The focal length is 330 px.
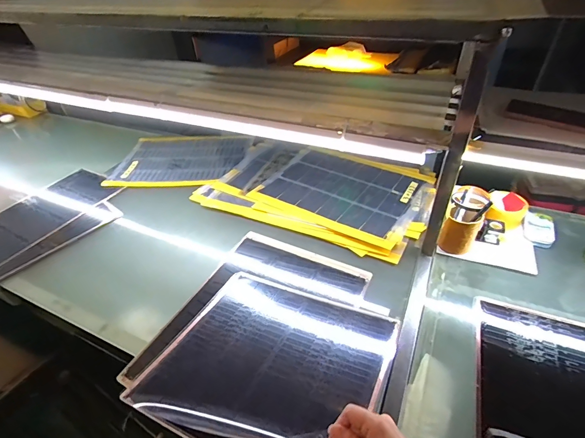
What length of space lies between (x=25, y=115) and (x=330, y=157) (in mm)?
1743

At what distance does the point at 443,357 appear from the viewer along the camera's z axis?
65.4 cm

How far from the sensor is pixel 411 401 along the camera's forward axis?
58.1cm

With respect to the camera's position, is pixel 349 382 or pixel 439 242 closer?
pixel 349 382

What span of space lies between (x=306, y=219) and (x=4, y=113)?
187.8cm

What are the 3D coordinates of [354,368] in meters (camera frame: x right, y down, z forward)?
(0.105, 0.254, 0.566)

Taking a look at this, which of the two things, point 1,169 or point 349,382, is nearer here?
point 349,382

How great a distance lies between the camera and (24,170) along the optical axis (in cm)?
184.6

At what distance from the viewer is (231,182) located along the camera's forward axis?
1175 millimetres

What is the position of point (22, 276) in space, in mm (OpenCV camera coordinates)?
(-721, 154, 886)

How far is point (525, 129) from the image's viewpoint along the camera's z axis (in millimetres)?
615

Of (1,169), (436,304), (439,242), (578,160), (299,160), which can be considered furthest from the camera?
(1,169)

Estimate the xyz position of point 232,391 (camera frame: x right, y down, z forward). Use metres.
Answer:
(-0.101, 0.289, 0.556)

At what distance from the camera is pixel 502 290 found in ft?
2.655

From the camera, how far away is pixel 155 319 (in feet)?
2.495

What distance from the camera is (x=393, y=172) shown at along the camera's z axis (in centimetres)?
112.5

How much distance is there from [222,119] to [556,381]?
3.717 feet

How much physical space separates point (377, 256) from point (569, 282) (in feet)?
1.446

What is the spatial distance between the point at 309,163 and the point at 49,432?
1.244m

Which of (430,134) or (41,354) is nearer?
(430,134)

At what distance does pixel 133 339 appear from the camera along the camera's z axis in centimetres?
70.5

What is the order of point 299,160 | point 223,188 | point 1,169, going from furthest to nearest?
1. point 1,169
2. point 299,160
3. point 223,188

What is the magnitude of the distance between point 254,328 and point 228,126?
20.57 inches
